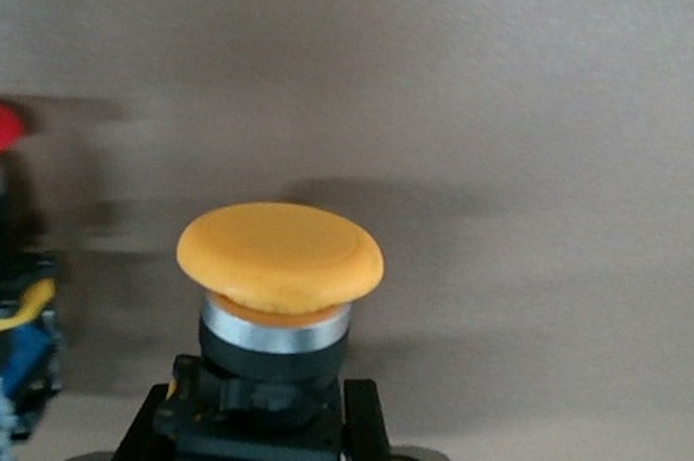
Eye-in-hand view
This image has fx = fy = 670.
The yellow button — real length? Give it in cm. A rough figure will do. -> 4 cm
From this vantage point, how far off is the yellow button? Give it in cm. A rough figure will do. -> 12 cm
